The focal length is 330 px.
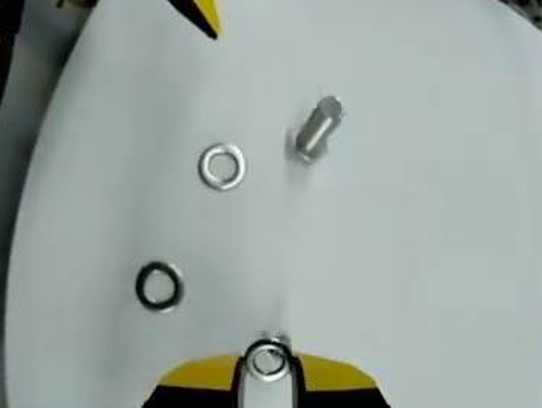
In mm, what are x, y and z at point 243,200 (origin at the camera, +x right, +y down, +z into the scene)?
(-20, -3, 238)

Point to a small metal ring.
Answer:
[267, 362]

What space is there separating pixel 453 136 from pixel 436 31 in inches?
5.73

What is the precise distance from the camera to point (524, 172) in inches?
12.06

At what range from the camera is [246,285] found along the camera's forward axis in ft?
0.743

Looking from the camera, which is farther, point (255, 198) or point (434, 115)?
point (434, 115)

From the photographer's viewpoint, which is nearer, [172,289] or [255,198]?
[172,289]

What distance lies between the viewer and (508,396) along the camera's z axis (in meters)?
0.249

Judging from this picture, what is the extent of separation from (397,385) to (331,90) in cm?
25.9

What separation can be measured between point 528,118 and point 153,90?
45.3 centimetres

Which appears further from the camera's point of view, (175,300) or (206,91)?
(206,91)

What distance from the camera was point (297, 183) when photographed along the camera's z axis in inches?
9.79

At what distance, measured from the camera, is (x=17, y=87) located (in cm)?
21.0

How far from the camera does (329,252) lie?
242 millimetres

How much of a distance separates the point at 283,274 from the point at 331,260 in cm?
3.8

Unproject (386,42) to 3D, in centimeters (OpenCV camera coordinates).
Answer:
(12.2, -16.9, 29.9)

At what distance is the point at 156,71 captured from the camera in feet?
0.813

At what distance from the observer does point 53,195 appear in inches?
8.39
